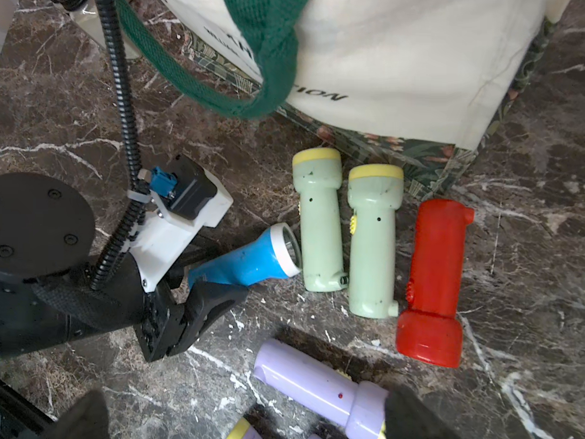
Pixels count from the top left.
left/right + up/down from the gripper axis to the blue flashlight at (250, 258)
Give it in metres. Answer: To center the blue flashlight at (250, 258) on the tool axis, the gripper moves 0.002 metres right and 0.075 metres down.
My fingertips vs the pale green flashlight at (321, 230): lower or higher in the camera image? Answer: The fingertips are lower in the camera image.
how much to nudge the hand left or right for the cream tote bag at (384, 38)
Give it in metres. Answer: I need to move sideways to line up with the cream tote bag at (384, 38), and the move is 0.058 metres right.
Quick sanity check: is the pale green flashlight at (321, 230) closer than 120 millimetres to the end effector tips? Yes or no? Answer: no
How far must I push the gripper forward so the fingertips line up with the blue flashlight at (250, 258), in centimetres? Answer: Ignoring sideways offset, the blue flashlight at (250, 258) is ahead of the fingertips along the tool axis by 19.4 centimetres.
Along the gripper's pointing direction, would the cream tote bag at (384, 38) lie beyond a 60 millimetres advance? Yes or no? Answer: yes
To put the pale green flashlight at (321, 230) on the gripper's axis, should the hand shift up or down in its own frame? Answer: To aim directly at the pale green flashlight at (321, 230), the end effector must shift, in its own frame, down.
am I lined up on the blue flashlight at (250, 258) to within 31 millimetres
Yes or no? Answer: no
